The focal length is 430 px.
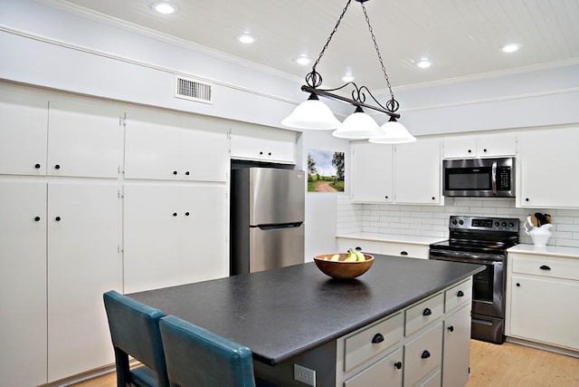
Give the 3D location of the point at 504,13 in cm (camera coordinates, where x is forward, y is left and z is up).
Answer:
(296, -149, 125)

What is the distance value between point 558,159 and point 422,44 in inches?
68.7

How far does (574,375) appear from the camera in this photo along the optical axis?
3332 millimetres

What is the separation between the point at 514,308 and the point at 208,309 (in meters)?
3.31

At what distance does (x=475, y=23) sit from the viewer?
124 inches

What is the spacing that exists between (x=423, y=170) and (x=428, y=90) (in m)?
0.93

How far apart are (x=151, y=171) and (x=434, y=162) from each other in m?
3.10

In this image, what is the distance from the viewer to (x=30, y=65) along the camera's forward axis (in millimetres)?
2791

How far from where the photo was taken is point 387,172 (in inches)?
205

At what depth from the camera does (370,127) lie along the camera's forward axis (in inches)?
99.6

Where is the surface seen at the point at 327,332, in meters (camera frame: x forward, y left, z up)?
(1.57, -0.14, -0.51)

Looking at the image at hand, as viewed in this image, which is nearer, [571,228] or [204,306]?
[204,306]

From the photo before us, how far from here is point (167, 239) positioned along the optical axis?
11.9 feet

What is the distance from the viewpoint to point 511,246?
4.20 meters

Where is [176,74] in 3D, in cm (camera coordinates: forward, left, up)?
(358, 94, 99)

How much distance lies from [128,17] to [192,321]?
2.42m

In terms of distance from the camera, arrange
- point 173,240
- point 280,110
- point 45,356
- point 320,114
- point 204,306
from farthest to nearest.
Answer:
point 280,110
point 173,240
point 45,356
point 320,114
point 204,306

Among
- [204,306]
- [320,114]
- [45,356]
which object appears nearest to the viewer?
[204,306]

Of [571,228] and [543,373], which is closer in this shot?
[543,373]

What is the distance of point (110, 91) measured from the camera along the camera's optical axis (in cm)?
316

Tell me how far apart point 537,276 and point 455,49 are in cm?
218

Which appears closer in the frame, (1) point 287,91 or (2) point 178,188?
(2) point 178,188

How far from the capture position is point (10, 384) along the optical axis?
2795 mm
